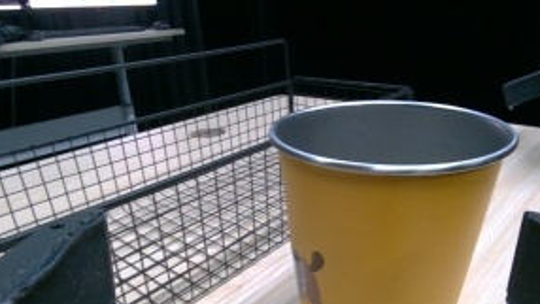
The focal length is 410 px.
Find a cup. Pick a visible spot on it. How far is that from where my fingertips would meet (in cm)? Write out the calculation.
Where the fingertips would meet: pixel (308, 223), depth ≈ 11.4 cm
Cup: pixel (388, 253), depth ≈ 12.9 cm
Ahead = object depth − fingertip depth = 12.9 − 11.4 = 1.5 cm
Right of the fingertips ≈ 2.6 cm
Down from the fingertips ≈ 1.1 cm
Straight-line distance = √(ahead² + right² + down²) = √(1.5² + 2.6² + 1.1²) = 3.2 cm
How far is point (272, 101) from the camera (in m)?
0.724
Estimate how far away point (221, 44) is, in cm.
165.4
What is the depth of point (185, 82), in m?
2.627
